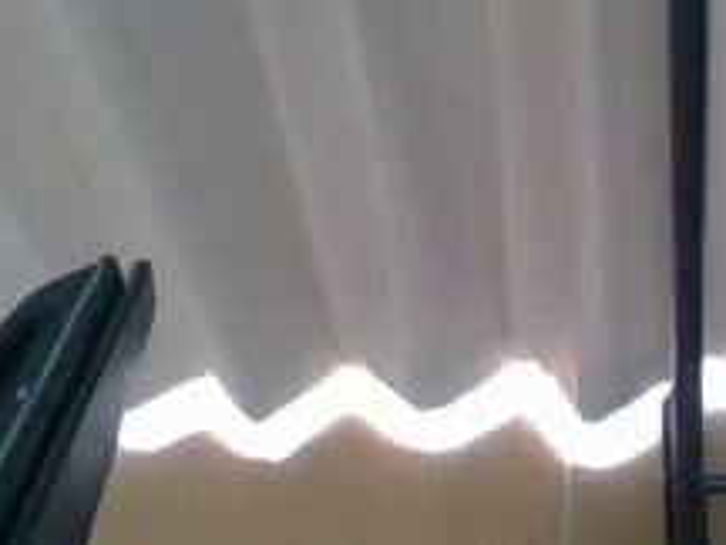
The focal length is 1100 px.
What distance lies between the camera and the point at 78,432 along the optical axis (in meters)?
0.136

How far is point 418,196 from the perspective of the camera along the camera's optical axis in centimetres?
93.8

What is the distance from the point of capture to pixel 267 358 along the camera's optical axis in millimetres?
1116

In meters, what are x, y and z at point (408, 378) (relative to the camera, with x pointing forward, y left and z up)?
(1.076, -0.047, -0.104)

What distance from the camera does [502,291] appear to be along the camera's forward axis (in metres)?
1.025

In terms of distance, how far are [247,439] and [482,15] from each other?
0.525 metres

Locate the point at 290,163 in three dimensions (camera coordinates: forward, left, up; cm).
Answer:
(97.4, 5.9, 9.3)

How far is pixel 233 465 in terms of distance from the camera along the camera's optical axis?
3.728 ft

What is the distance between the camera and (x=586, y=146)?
891mm

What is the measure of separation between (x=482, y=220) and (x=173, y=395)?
1.304 feet

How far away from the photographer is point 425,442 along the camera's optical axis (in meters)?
1.098

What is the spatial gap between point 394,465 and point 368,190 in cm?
30.1

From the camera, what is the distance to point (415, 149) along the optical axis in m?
0.907

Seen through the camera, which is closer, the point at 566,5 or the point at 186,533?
the point at 566,5

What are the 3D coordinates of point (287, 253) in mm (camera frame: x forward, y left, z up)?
(1042, 66, 16)

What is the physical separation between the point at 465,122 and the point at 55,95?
1.091 feet

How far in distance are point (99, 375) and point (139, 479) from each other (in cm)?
104.5

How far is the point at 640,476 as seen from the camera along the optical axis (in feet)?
3.305

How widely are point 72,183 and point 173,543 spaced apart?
0.359 metres
